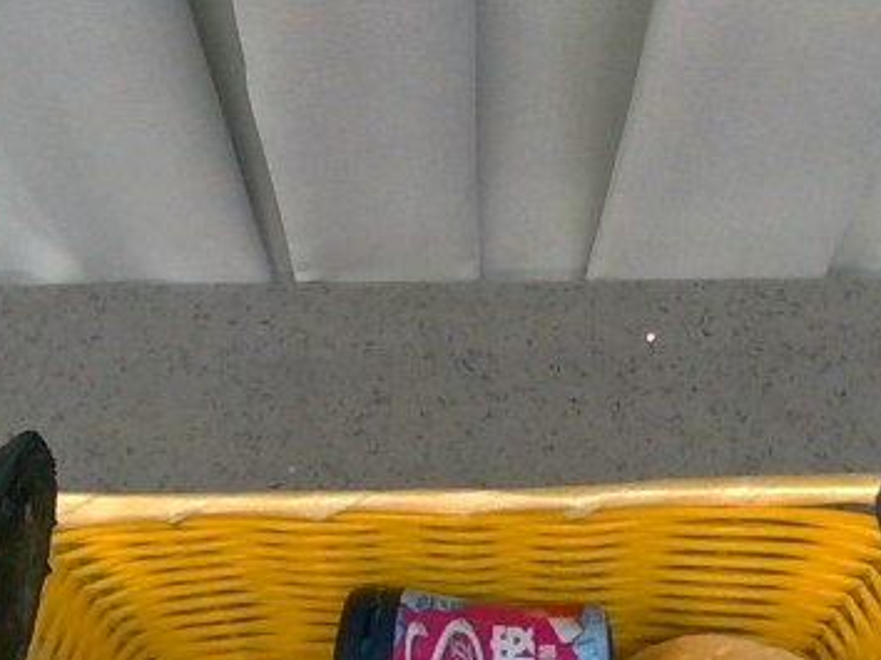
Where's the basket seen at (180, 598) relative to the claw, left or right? left
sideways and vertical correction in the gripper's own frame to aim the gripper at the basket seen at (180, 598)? left 2.7 in / down 7.0 in
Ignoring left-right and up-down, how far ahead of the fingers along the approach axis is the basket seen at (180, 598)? 5.8 in
